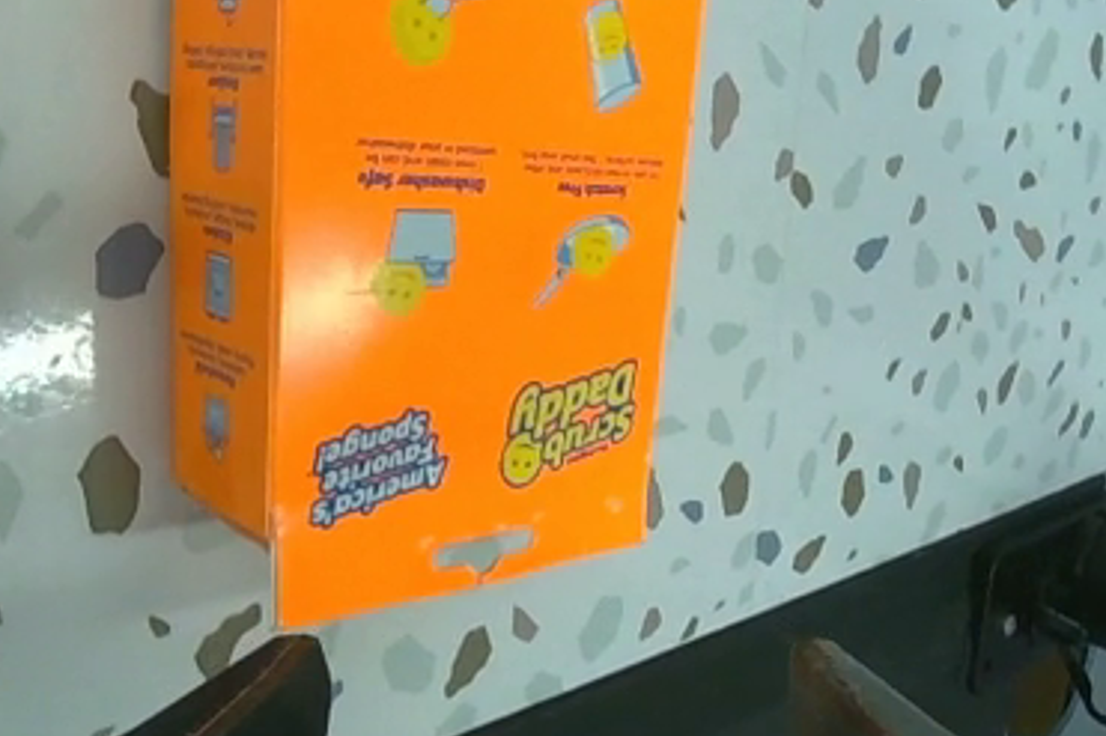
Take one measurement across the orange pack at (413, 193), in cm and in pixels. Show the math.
Physical span ≈ 10.7 cm
Edge pixels: (173, 187), (676, 200)
Apparent span = sqrt((676 - 173)^2 + (200 - 187)^2) = 503 px
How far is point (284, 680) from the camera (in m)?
0.127
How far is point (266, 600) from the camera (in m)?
0.267
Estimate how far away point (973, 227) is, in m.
0.445
